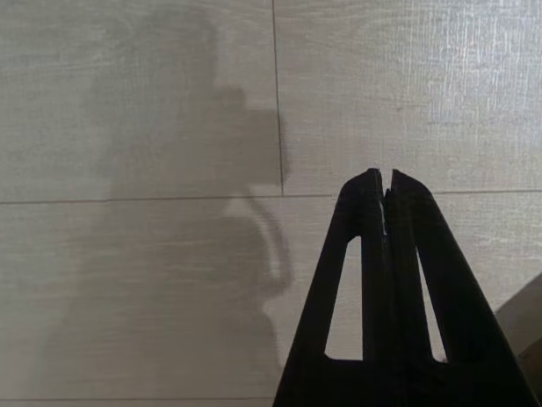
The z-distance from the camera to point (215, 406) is 0.552 m.
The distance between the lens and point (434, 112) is 0.459 m.
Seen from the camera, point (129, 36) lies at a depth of 0.477 m.
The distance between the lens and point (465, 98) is 0.453 m.
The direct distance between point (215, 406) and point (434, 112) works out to 0.340 m.
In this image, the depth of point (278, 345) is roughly 0.529 m.
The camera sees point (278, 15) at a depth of 0.457 m.
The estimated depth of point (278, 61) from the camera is 0.466 m.
